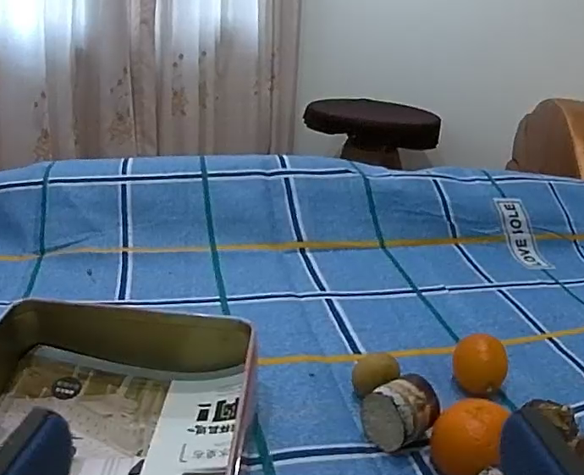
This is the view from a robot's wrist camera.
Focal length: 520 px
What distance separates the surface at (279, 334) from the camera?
approximately 34.2 centimeters
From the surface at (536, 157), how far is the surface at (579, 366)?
approximately 159.7 centimeters
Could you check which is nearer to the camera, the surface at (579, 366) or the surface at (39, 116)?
the surface at (579, 366)
